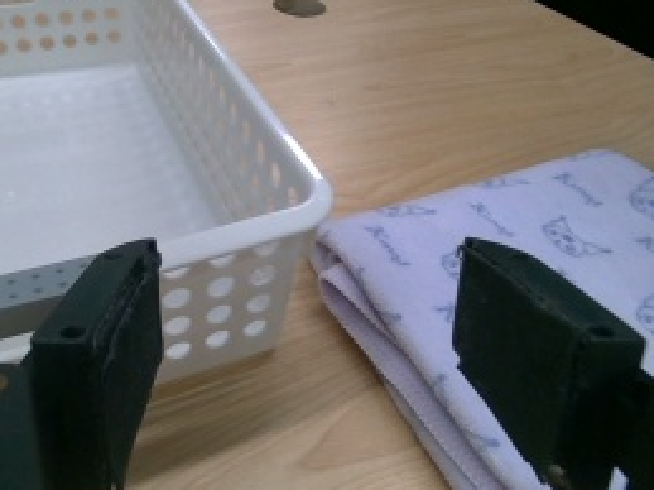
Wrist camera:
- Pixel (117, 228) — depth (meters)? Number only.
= 0.26
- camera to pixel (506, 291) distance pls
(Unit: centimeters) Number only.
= 9
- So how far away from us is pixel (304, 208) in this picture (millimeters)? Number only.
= 165
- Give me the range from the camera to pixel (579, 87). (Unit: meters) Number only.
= 0.45
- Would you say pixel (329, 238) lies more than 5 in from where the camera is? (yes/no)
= Yes
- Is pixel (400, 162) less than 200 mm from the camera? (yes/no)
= No
